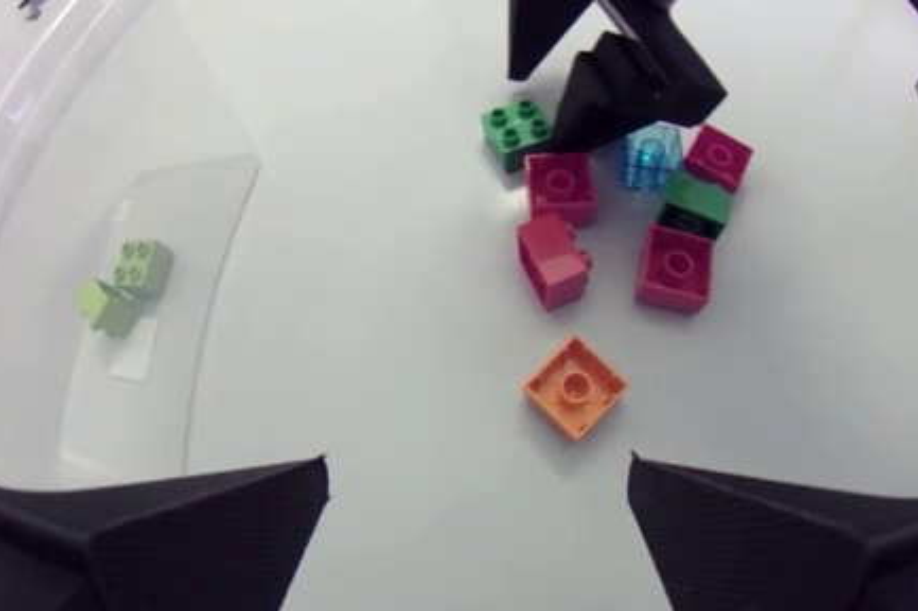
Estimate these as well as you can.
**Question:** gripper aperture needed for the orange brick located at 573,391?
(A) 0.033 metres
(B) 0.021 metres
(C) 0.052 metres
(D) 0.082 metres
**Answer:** A

